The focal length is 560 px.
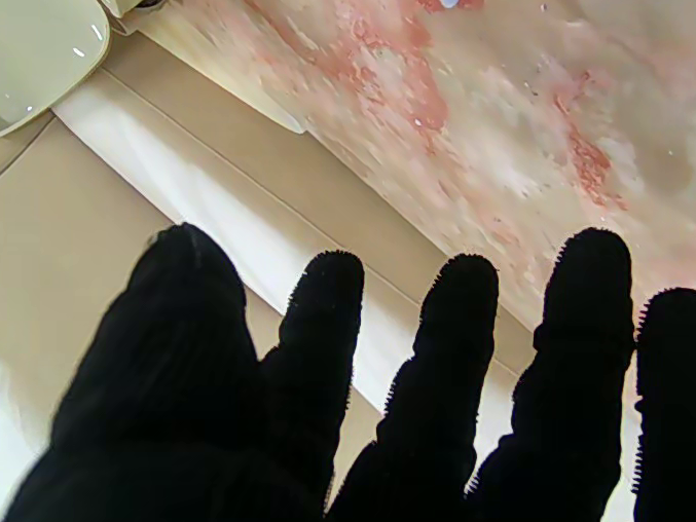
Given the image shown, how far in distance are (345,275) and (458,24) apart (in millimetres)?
162

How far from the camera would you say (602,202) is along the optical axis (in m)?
0.261

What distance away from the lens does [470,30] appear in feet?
0.803

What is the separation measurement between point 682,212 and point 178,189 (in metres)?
0.439

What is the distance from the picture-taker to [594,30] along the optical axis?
193 mm

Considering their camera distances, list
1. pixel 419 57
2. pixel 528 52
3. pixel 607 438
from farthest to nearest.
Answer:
1. pixel 419 57
2. pixel 528 52
3. pixel 607 438

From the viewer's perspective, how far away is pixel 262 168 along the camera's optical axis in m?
0.556

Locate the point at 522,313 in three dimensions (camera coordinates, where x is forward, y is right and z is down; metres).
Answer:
(0.438, 0.135, 0.040)

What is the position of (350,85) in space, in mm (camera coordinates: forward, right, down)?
(385, 1, -122)

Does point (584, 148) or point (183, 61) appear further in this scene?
point (183, 61)

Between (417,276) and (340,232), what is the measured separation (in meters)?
0.082

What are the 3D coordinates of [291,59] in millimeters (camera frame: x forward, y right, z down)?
(431, -44, -157)

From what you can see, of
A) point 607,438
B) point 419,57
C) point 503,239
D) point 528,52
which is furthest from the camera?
point 503,239

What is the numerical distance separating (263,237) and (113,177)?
0.554ft

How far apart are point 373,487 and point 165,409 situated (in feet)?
0.185

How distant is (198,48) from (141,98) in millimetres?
79

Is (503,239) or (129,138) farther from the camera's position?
(129,138)

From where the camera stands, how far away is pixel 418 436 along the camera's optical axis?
0.113 meters

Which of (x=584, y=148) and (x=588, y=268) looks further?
(x=584, y=148)

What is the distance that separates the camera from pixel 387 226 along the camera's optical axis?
52.4 cm

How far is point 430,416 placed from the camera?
11.6 cm

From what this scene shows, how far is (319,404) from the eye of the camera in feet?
0.379

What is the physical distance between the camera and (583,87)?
0.713 feet
